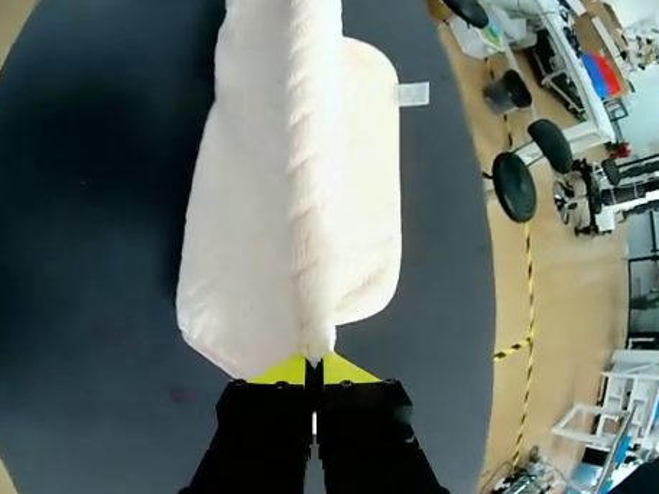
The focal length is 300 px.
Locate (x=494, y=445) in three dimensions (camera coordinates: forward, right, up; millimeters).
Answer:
(1311, 987, -1161)

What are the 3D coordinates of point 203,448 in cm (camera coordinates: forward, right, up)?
(22.9, -12.0, -19.6)

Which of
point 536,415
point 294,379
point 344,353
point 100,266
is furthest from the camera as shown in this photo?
point 536,415

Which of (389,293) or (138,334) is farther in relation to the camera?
(389,293)

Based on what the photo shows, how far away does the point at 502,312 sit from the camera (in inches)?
54.26

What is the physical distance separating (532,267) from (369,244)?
1.711 metres

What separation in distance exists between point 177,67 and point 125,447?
0.400 meters

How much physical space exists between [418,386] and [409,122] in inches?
12.85

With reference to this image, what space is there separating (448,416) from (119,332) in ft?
1.298

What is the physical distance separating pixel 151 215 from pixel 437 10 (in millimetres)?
2020

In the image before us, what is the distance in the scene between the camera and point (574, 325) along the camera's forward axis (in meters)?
1.737

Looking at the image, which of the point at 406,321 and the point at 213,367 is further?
the point at 406,321

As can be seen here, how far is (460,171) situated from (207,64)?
345 mm

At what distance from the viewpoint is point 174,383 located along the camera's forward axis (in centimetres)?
23.0

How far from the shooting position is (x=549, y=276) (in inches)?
63.71

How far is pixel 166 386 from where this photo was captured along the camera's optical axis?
0.227 metres

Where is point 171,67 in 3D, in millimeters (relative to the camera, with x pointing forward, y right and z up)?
(257, -170, 197)

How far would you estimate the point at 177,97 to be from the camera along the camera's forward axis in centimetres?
25.8

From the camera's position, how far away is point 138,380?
0.217m

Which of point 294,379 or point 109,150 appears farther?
point 109,150

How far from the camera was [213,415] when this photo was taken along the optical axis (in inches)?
9.42

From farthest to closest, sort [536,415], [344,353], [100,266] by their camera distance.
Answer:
1. [536,415]
2. [344,353]
3. [100,266]

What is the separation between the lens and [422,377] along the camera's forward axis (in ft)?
1.071
